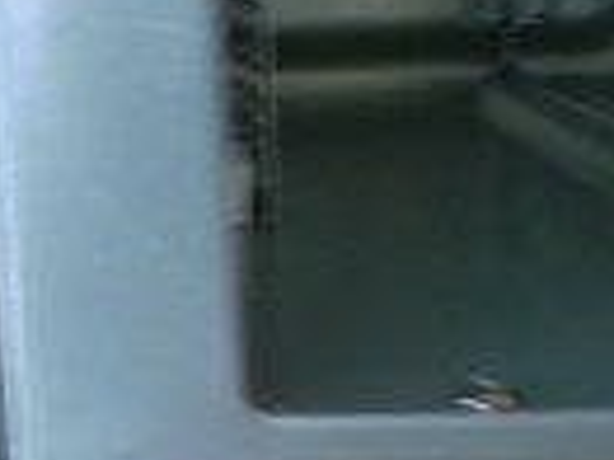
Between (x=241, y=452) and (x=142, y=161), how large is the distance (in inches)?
1.20

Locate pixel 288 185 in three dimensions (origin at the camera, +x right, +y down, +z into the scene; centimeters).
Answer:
(-0.3, -0.8, 25.7)

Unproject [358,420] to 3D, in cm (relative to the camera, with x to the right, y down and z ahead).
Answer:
(0.5, 1.9, 14.6)

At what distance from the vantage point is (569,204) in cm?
23.6

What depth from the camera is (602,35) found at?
1.170 ft

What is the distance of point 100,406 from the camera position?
14.8 centimetres

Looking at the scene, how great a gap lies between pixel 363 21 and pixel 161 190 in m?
0.230

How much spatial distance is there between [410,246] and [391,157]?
72mm

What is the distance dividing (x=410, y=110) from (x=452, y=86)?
0.068 feet

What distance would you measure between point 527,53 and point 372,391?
0.721 feet

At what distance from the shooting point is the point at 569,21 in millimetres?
358

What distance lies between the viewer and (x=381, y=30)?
1.181ft

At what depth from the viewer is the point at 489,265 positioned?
7.86 inches

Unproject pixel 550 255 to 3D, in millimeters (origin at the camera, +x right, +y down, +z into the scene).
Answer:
(35, 4, 204)

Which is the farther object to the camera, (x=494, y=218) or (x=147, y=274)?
(x=494, y=218)

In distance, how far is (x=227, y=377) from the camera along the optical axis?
0.480 feet

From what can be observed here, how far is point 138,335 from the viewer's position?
146 millimetres

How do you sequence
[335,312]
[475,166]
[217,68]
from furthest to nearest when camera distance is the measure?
[475,166]
[335,312]
[217,68]

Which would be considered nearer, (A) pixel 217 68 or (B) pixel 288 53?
(A) pixel 217 68

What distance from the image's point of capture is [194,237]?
143 millimetres

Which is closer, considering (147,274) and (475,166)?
(147,274)

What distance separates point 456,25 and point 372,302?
0.189 meters

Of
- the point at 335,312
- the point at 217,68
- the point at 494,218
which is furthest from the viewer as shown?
the point at 494,218
